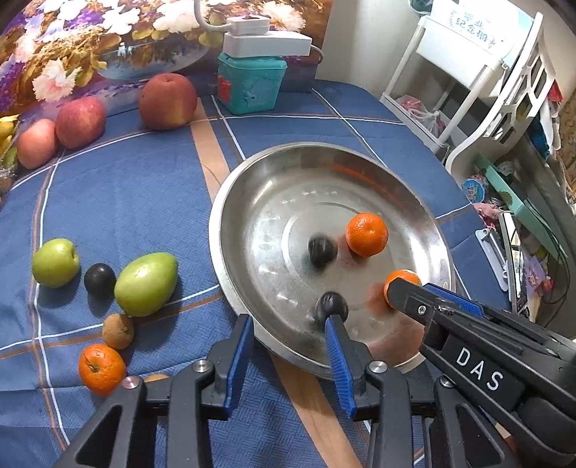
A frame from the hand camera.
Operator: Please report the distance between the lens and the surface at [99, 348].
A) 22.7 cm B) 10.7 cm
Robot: B)
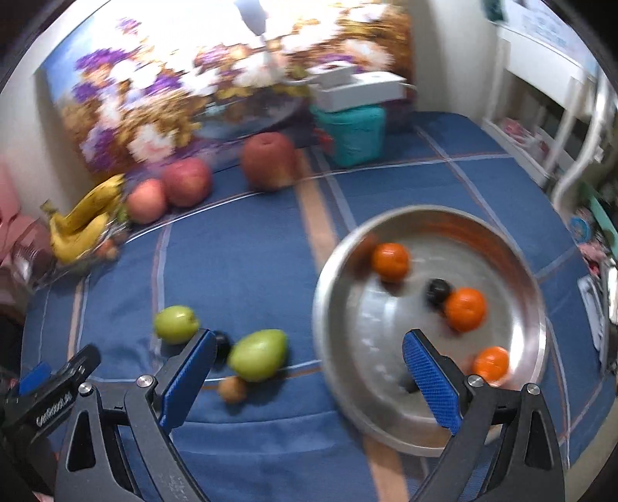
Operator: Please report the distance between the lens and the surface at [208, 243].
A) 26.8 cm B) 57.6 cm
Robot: A)
